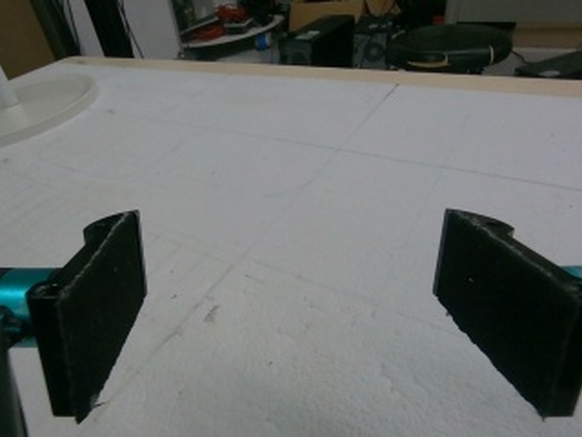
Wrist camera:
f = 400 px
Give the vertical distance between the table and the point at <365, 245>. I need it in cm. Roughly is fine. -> 0 centimeters
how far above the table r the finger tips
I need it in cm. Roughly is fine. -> 7 centimeters
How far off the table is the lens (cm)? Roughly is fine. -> 15 centimeters
